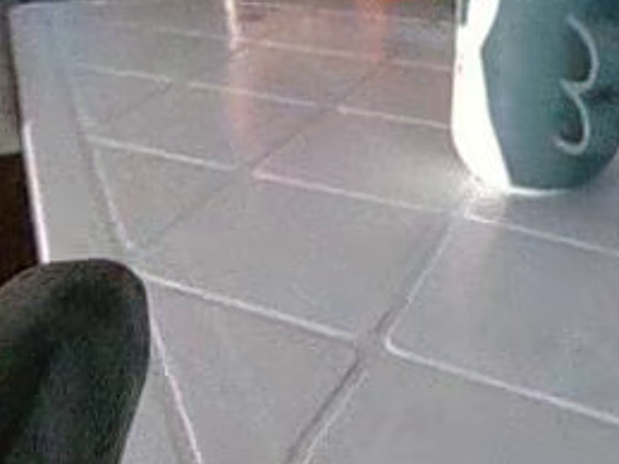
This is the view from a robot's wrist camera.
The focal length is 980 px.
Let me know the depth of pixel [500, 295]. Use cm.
Measured from the camera, pixel [500, 295] is 34.7 cm away.
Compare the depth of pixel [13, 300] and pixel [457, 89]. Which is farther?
Of pixel [13, 300] and pixel [457, 89], the one with the larger depth is pixel [457, 89].
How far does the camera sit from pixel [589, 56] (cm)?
The depth of pixel [589, 56] is 38.2 cm.
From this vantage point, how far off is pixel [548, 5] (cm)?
In this image, the depth of pixel [548, 5] is roughly 37.8 cm.
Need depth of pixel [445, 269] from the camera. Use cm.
Along the camera's viewing axis, pixel [445, 269] is 36.8 cm out.
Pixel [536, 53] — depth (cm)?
The distance from the camera to pixel [536, 53] is 38.6 cm.
